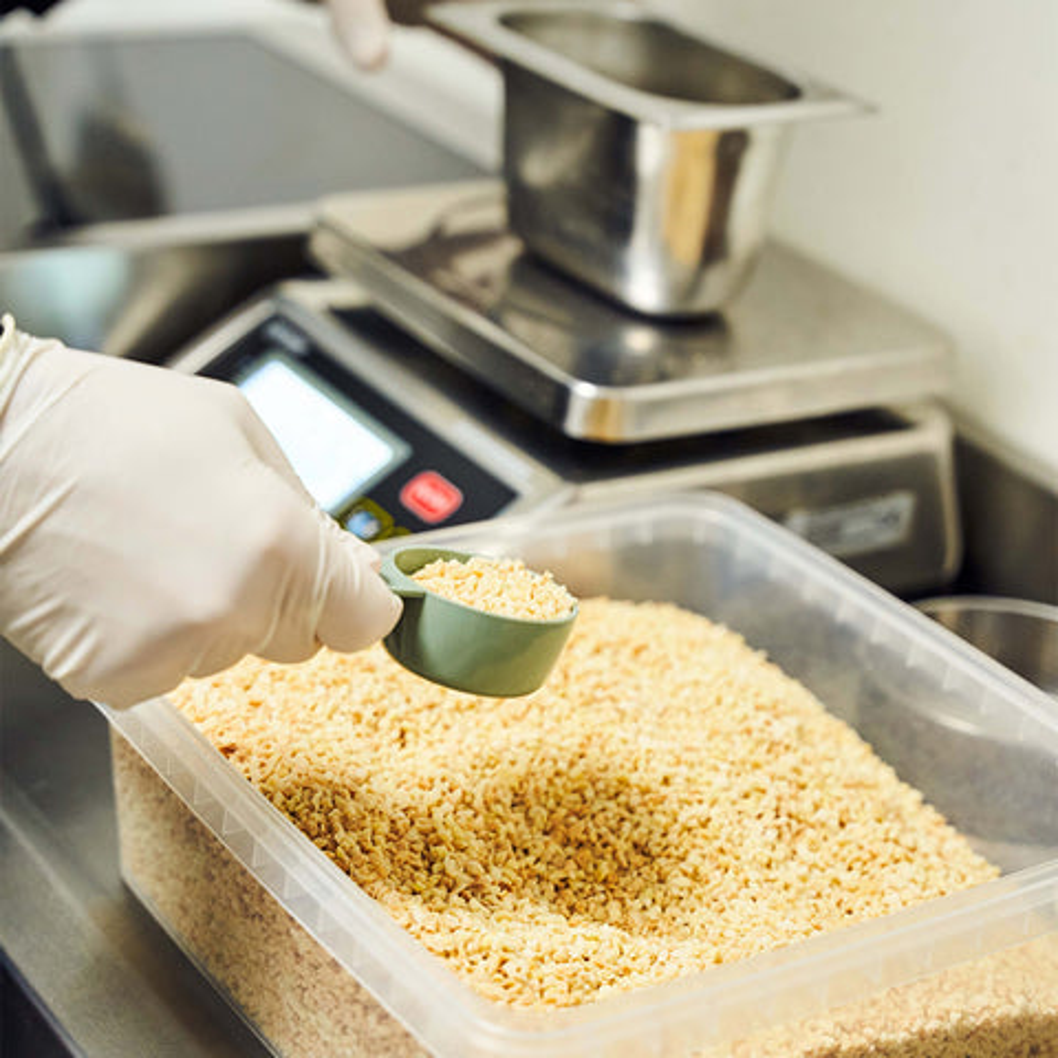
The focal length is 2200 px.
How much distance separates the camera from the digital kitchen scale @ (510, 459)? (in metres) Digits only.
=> 0.773
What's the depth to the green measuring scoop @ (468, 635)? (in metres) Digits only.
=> 0.619
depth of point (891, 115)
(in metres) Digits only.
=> 0.865
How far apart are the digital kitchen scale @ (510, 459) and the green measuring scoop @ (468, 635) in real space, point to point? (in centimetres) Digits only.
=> 16.3
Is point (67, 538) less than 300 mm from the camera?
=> no
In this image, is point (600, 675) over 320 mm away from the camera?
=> yes
